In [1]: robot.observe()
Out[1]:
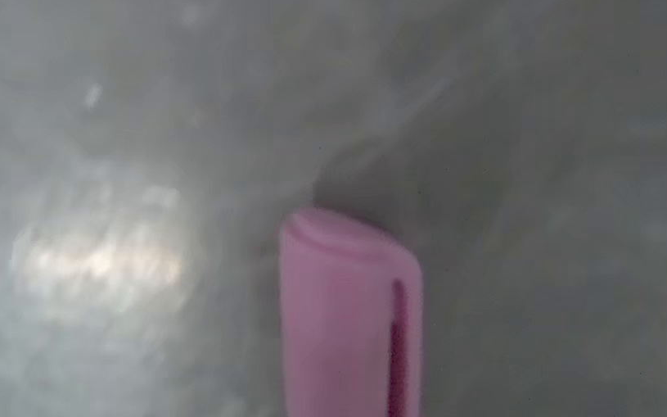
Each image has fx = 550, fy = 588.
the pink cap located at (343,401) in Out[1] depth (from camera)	70 millimetres
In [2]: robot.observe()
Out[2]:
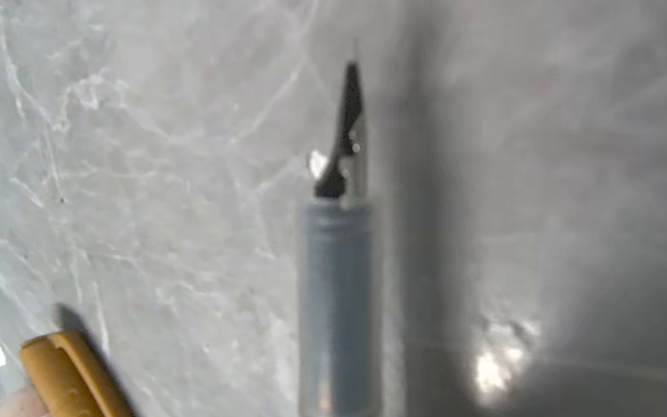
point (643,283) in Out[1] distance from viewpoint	71 millimetres
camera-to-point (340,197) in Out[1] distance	67 millimetres
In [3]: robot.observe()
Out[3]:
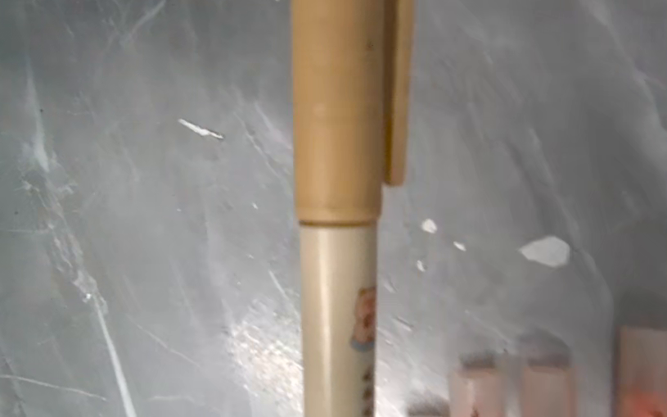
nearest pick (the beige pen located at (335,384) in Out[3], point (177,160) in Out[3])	The beige pen located at (335,384) in Out[3]
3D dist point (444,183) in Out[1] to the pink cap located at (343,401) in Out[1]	29 millimetres
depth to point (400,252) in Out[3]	179 millimetres
